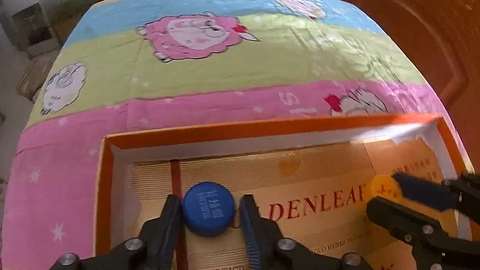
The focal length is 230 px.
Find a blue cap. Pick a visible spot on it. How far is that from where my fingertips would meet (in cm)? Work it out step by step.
Where the fingertips would meet: pixel (211, 202), depth ≈ 13.1 cm
Blue cap: pixel (209, 214), depth ≈ 11.3 cm
Ahead = object depth - fingertip depth = 11.3 - 13.1 = -1.8 cm
Right of the fingertips ≈ -0.1 cm
Down from the fingertips ≈ 0.2 cm
Total distance = √(ahead² + right² + down²) = √((-1.8)² + (-0.1)² + 0.2²) = 1.8 cm
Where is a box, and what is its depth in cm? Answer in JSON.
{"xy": [251, 128], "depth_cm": 12.5}
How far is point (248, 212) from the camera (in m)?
0.102
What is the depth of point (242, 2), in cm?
28.0
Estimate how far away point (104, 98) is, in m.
0.176
